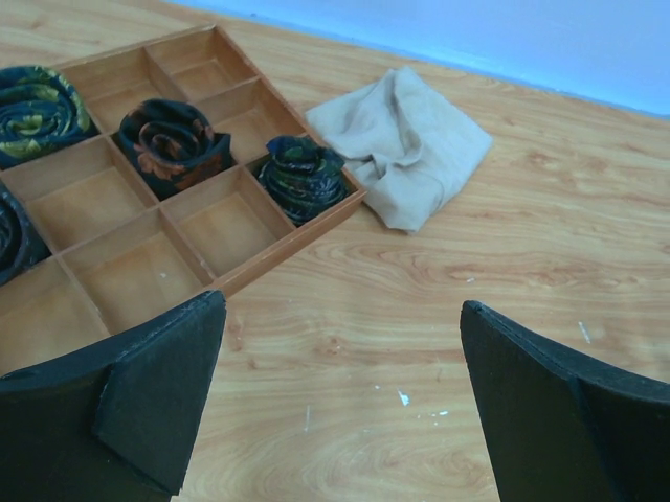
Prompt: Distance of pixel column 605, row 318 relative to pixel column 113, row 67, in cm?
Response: 62.2 centimeters

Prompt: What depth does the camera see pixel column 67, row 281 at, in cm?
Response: 32.8 centimeters

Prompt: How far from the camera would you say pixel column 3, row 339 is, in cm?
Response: 30.5 centimeters

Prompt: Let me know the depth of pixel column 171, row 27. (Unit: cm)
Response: 49.6 centimeters

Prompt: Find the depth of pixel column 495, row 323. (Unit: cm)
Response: 11.6 centimeters

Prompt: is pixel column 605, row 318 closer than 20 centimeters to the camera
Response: No

